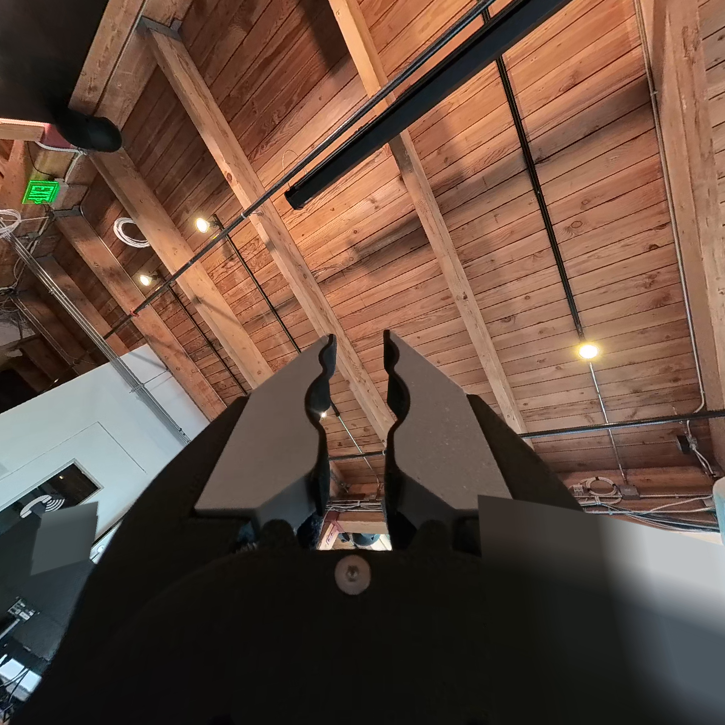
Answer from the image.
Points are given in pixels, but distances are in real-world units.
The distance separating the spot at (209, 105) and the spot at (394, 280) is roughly 1.94 metres.
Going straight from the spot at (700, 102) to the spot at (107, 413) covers 5.59 metres.
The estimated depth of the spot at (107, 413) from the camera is 3.82 metres.
